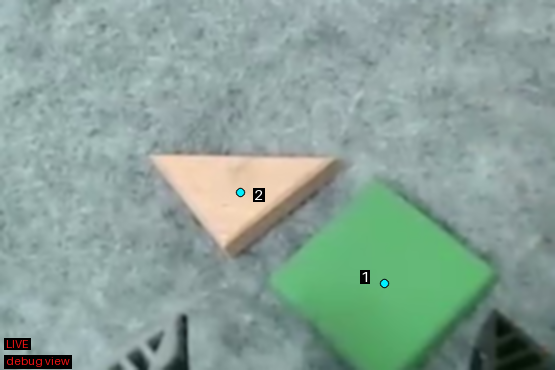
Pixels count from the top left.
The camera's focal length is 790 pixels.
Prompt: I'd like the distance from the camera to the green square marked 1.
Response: 0.165 m

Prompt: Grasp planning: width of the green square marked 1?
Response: 0.034 m

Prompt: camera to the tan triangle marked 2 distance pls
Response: 0.187 m

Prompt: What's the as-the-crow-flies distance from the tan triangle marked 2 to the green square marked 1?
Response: 0.043 m

